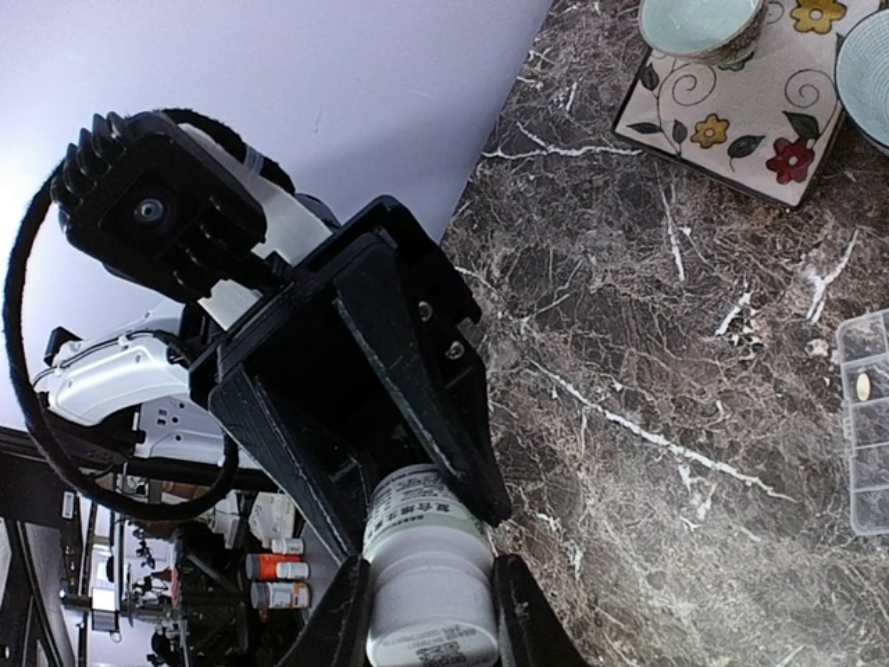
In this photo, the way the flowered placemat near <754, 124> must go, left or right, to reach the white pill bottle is left.
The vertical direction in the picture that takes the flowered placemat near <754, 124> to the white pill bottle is down.
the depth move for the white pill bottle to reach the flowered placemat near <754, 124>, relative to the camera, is farther
